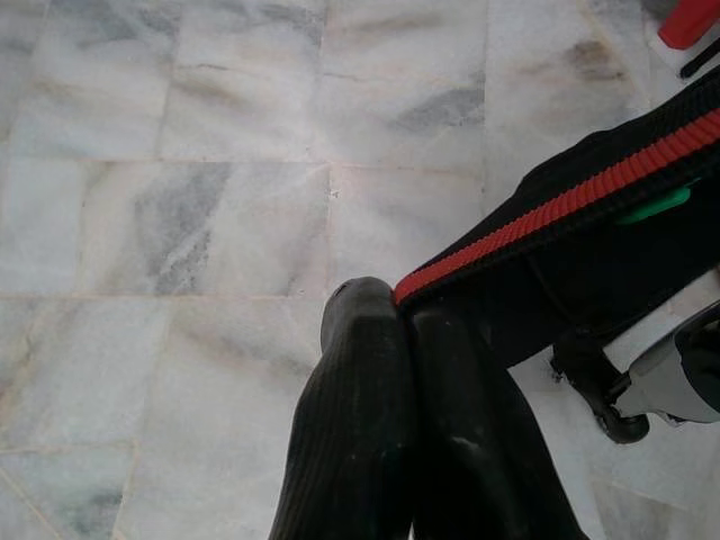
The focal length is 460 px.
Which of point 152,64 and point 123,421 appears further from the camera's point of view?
point 152,64

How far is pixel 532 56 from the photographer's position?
886 mm

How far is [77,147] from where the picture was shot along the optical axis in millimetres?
820

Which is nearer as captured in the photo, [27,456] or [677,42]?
[27,456]

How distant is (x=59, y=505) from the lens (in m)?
0.658

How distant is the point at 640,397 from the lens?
543 millimetres

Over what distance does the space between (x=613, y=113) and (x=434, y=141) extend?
0.356 meters

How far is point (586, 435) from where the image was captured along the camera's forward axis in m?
0.694

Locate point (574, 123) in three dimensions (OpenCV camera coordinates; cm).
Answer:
(39.4, -27.5, 85.7)

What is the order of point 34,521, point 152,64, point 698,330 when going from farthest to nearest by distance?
point 152,64, point 34,521, point 698,330

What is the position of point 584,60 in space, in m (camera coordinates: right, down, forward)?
(0.430, -0.411, 0.891)

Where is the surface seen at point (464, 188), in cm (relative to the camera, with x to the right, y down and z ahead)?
(17.4, -14.3, 80.8)

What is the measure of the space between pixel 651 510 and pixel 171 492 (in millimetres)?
710

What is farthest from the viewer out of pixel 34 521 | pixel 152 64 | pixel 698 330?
pixel 152 64

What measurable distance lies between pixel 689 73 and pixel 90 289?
1173mm

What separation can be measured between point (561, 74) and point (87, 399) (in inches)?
39.98

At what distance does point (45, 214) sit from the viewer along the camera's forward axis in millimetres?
785

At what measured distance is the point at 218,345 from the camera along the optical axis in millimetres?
721

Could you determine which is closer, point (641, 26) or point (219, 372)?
point (219, 372)

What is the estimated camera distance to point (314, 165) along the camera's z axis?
31.91 inches

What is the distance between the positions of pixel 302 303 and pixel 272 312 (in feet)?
0.162

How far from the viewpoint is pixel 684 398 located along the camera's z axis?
1.420 ft

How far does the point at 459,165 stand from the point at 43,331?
75.2 centimetres
